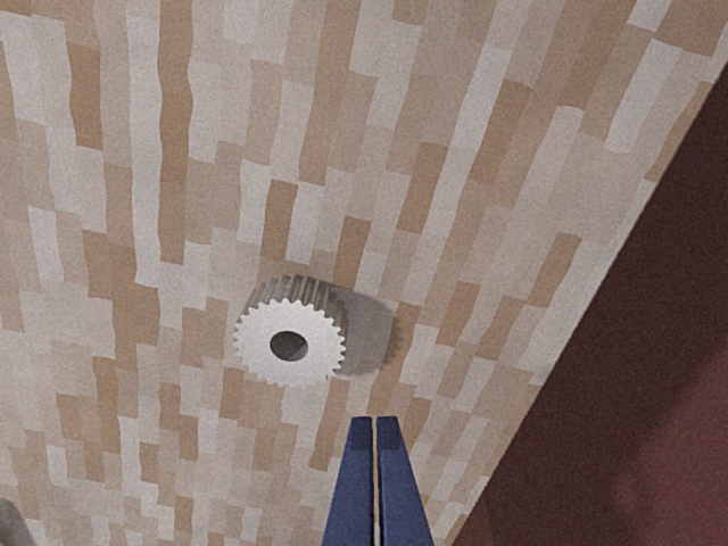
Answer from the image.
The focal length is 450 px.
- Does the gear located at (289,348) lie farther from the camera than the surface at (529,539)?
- no
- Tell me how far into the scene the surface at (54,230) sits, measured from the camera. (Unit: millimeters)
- 169 millimeters
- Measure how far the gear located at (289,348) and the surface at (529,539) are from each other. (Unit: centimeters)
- 61.5 centimeters
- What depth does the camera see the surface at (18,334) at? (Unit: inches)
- 7.6 inches
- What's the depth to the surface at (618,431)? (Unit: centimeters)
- 49.8 centimeters
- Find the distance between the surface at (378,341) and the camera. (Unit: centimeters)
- 18.9 centimeters
